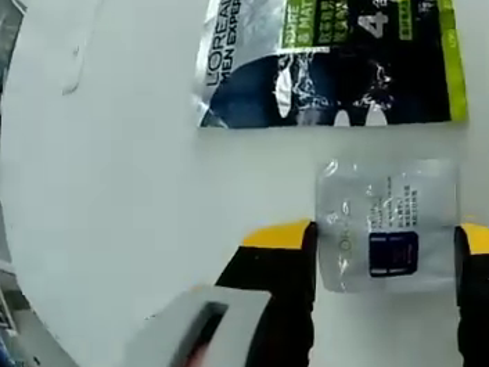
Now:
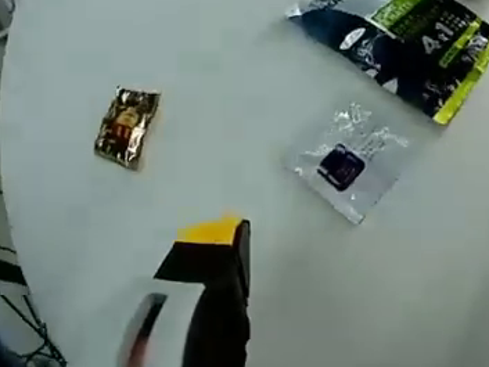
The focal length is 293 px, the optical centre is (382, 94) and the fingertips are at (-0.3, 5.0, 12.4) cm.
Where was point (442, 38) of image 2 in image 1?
[380, 3]
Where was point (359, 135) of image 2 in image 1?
[381, 203]
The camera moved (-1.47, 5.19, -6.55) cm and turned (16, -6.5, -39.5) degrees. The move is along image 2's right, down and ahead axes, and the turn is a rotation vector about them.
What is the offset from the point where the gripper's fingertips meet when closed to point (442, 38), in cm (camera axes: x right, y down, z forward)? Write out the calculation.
Same point in image 1: (380, 3)
Lens distortion: small
With the camera's turn undone = (380, 3) rotated by (-16, 6.5, 39.5) degrees = (441, 111)
Shift in y = 111 - 38 = 73 px
Pixels from centre = 111 - 94 = 17 px
Depth = (focal length · move down - pixels from centre · move ahead) / shift = (293 · 5.19 - 17 · (-6.55)) / 73 = (1520.67 - (-111.35)) / 73 = 1632.02 / 73 = 22.4 cm
Right of the camera ≈ 4.7 cm
Down from the camera ≈ -4.4 cm
Offset = (right, down, depth) - fingertips = (4.7, -4.4, 22.4) - (-0.3, 5.0, 12.4) = (5.0, -9.4, 10.0) cm
Is that point where the fingertips would close? no
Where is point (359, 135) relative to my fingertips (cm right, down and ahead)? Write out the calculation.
Same point in image 1: (381, 203)
Lens distortion: small
With the camera's turn undone = (381, 203) rotated by (-16, 6.5, 39.5) degrees = (305, 282)
Shift in y = 282 - 135 = 147 px
Pixels from centre = 282 - 94 = 188 px
Depth = (focal length · move down - pixels from centre · move ahead) / shift = (293 · 5.19 - 188 · (-6.55)) / 147 = (1520.67 - (-1231.4)) / 147 = 2752.07 / 147 = 18.7 cm
Right of the camera = (x - centre x) · depth / focal length = (359 - 382) · 18.7 / 293 = -1.5 cm
Down from the camera = (y - centre y) · depth / focal length = (135 - 94) · 18.7 / 293 = 2.6 cm
Offset = (right, down, depth) - fingertips = (-1.5, 2.6, 18.7) - (-0.3, 5.0, 12.4) = (-1.2, -2.4, 6.3) cm
Is that point where the fingertips would close? no
